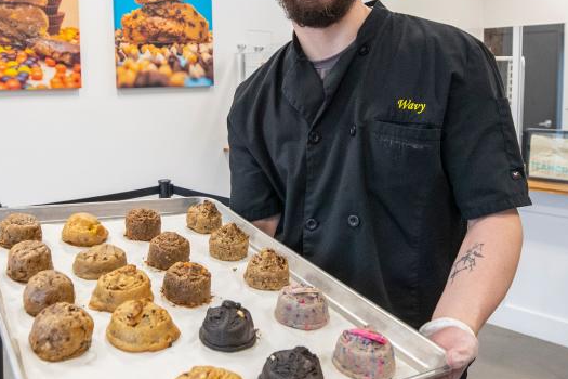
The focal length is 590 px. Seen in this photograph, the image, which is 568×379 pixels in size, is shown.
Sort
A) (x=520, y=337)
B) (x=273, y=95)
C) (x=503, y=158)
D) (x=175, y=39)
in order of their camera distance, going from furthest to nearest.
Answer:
(x=175, y=39)
(x=520, y=337)
(x=273, y=95)
(x=503, y=158)

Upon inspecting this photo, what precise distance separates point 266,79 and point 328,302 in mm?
536

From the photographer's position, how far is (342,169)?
1.26 meters

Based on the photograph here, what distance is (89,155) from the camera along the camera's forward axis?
3929 millimetres

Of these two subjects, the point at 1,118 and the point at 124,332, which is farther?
the point at 1,118

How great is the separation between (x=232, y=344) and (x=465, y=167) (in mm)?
573

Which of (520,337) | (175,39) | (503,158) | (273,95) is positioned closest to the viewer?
(503,158)

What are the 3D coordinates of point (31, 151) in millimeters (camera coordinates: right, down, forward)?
(-1583, -247, 3654)

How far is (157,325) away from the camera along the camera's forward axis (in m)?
1.23

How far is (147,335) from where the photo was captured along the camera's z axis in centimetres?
121

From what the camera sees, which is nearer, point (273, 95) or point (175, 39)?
point (273, 95)

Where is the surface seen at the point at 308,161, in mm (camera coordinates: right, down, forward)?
(52, -64, 1308)

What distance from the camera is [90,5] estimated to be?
12.4 ft

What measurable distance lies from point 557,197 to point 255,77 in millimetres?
2363

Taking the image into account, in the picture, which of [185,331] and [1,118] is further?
[1,118]

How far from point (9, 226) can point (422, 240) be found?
3.68 feet

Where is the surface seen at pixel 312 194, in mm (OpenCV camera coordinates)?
(60, 7, 1322)

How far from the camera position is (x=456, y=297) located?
1.09 metres

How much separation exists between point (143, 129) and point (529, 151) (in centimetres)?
252

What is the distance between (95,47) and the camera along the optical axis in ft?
12.6

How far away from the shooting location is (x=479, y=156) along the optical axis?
1163 millimetres

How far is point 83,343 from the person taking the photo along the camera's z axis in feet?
3.84

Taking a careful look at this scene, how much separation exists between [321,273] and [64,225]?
2.86 ft
